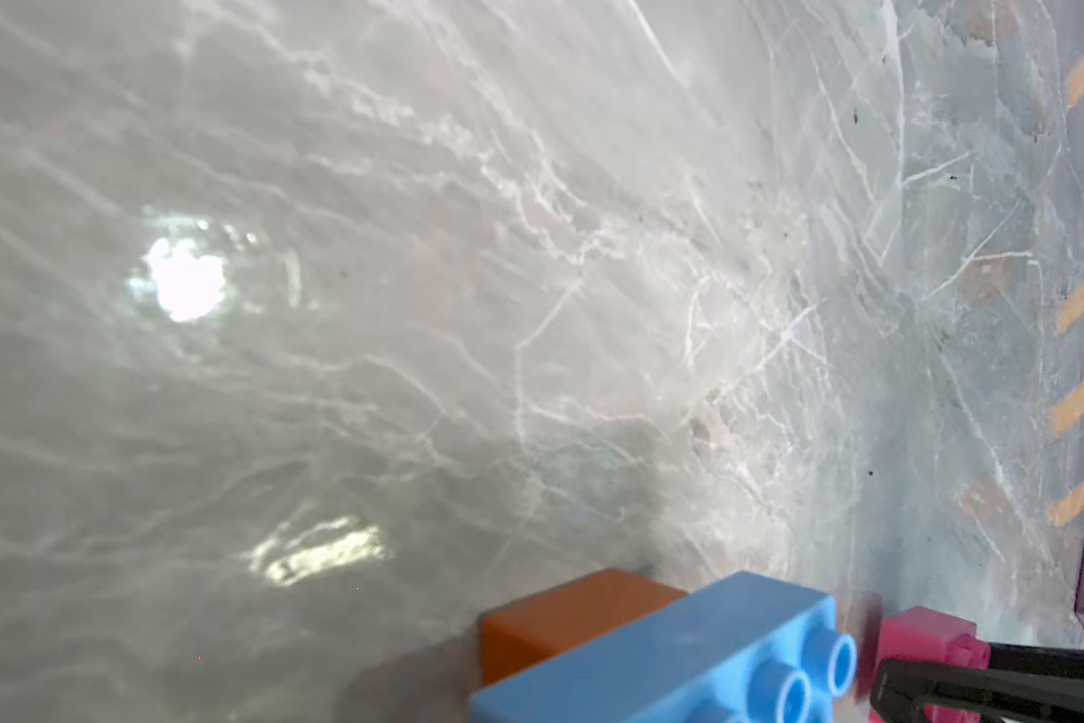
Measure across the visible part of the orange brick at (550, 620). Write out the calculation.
Real span ~ 3.2 cm
Opposite edges: (478, 654), (645, 578)
Apparent span = sqrt((645 - 478)**2 + (654 - 578)**2) = 183 px
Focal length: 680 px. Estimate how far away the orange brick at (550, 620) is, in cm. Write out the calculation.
Distance = focal length * real span / apparent span = 680 * 3.2 / 183 = 11.9 cm
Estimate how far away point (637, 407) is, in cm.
13.5
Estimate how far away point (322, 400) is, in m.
0.090
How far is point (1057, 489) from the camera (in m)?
0.403
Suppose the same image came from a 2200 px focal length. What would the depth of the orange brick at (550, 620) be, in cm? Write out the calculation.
Distance = focal length * real span / apparent span = 2200 * 3.2 / 183 = 38.5 cm
